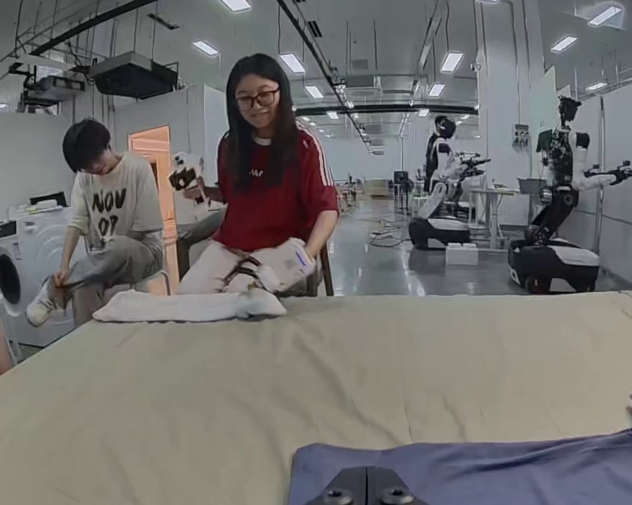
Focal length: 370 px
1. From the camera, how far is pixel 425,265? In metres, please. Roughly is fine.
3.4 m.
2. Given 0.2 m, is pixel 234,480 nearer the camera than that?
Nope.
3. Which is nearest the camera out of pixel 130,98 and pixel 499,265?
Pixel 499,265.
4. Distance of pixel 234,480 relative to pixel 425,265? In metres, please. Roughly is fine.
3.3 m.
